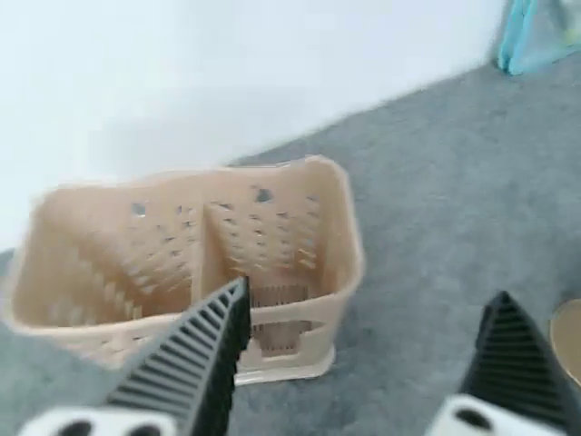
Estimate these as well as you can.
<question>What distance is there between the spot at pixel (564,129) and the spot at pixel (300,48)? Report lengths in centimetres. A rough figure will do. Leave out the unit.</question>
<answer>27</answer>
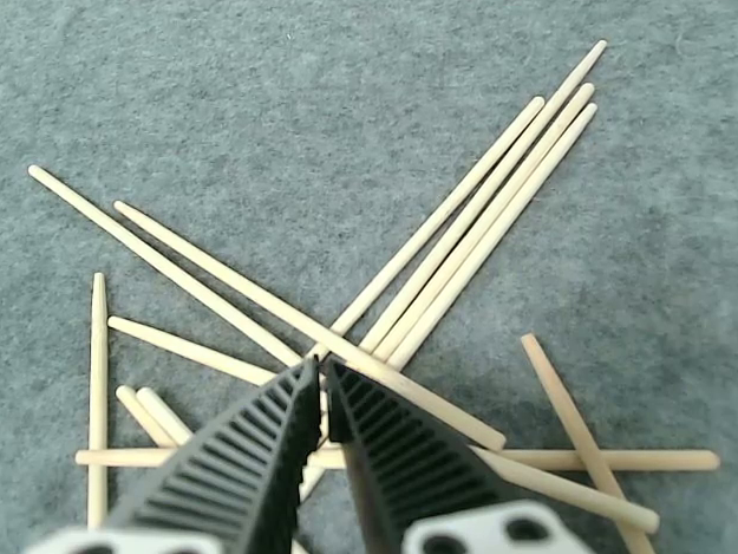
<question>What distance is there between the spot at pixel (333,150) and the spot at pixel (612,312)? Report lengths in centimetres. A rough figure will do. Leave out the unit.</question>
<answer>11</answer>
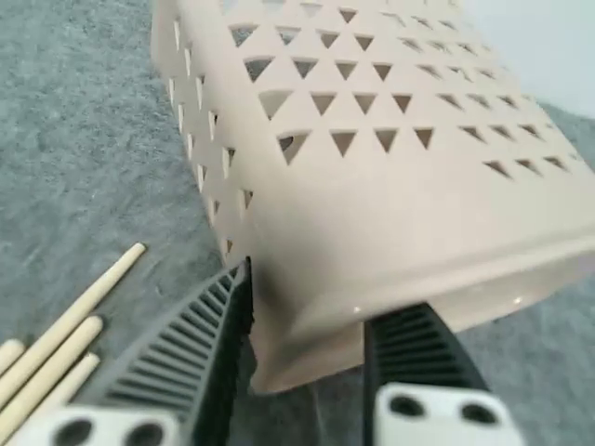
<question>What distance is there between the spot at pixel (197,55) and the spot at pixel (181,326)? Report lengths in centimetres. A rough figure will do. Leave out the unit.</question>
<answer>9</answer>
